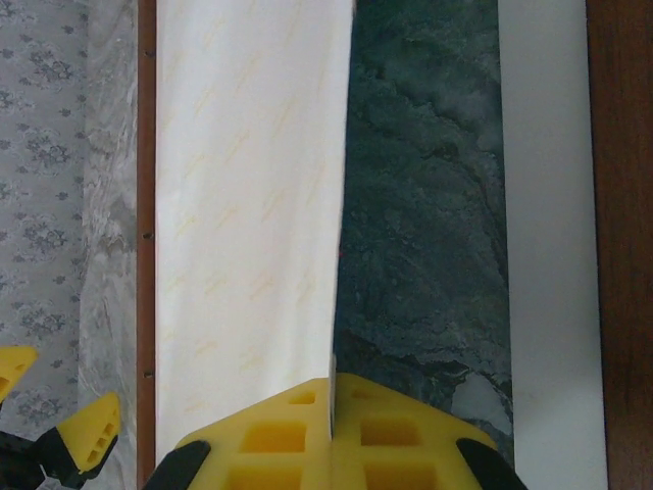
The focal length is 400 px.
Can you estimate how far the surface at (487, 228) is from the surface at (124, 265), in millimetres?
Looks like 360 mm.
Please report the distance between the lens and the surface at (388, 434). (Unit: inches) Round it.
3 in or so.
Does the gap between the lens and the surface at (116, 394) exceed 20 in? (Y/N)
N.
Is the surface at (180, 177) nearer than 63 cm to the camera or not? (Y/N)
Y.
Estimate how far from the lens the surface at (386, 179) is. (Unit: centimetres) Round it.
It's roughly 17 cm from the lens.
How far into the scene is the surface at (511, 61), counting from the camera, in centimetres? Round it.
Around 13 cm.
